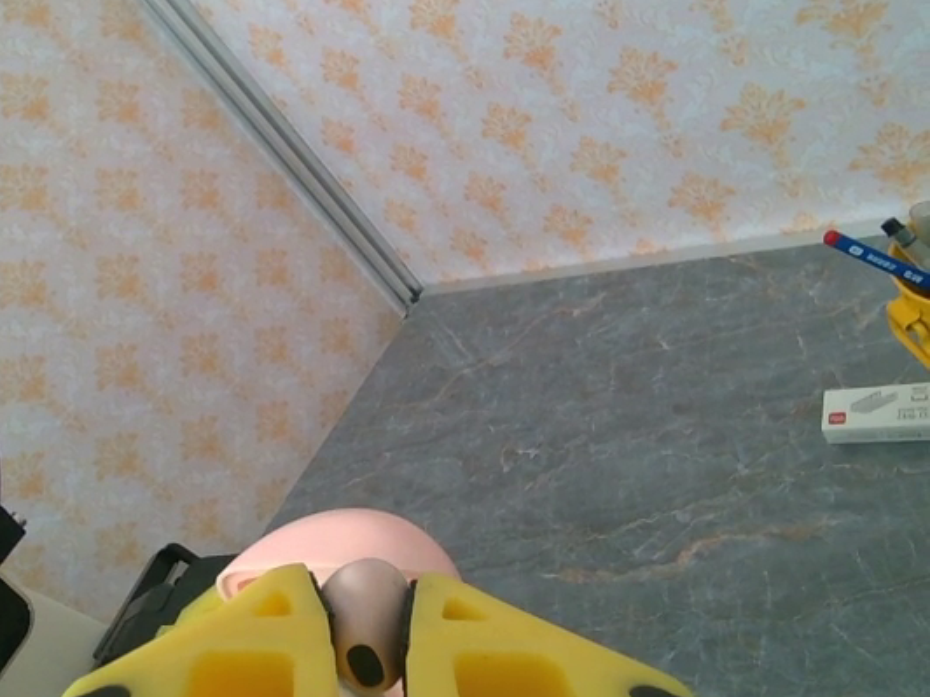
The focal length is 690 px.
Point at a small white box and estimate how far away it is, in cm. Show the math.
Position in the image: (878, 413)
Edge pixels: (875, 387), (877, 441)
Span in the image = √((877 - 875)² + (441 - 387)²) = 54 px
True span ≈ 3.2 cm
Distance = focal length × true span / span in the image = 690 × 3.2 / 54 = 40.9 cm
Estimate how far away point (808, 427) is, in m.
0.42
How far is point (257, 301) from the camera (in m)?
0.83
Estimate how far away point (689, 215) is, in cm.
61.6
